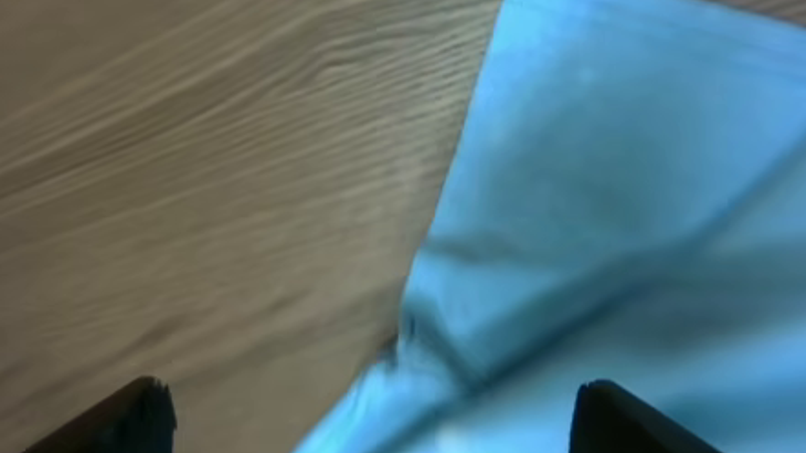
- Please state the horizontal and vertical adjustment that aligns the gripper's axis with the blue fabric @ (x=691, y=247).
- 4.2 inches right, 1.1 inches down.
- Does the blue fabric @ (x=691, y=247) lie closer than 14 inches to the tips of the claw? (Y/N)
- Y.
